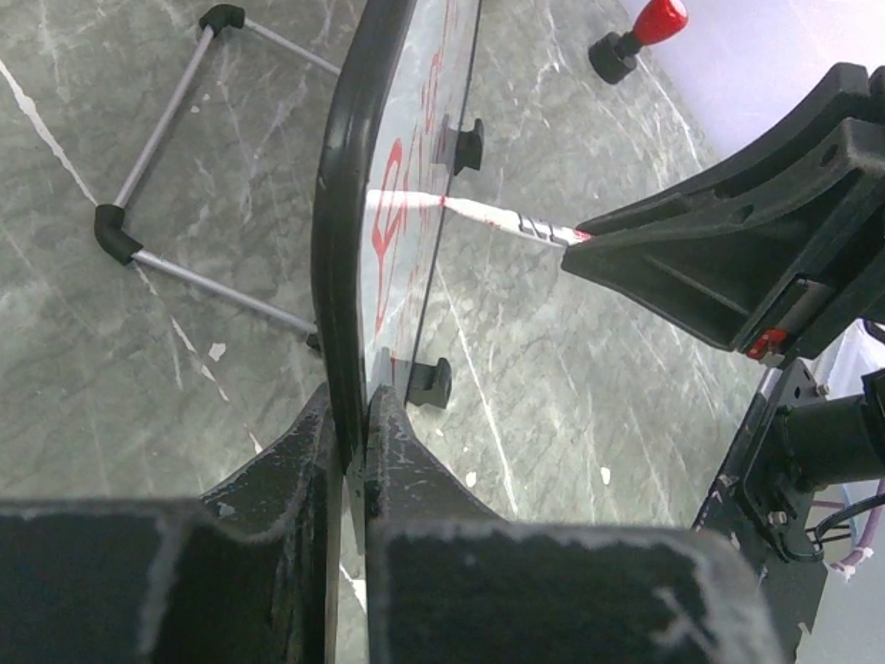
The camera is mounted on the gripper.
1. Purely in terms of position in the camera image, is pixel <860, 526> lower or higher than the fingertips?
lower
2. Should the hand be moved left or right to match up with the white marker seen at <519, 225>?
right
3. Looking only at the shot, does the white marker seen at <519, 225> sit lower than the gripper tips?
no
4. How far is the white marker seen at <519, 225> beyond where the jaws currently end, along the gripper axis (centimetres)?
13.6 centimetres
